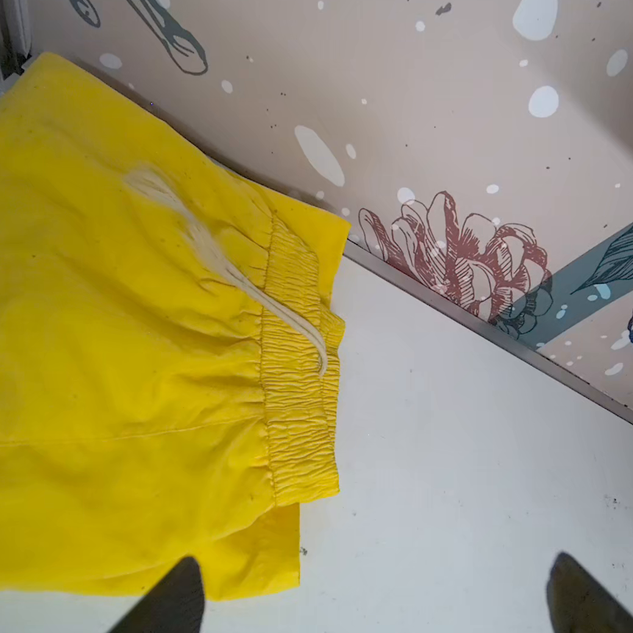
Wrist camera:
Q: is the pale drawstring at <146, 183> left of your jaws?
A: Yes.
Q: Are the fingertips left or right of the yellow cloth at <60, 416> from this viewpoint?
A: Right.
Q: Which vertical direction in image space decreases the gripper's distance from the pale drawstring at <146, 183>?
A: Up.
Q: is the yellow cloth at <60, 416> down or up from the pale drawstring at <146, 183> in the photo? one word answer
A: Down.
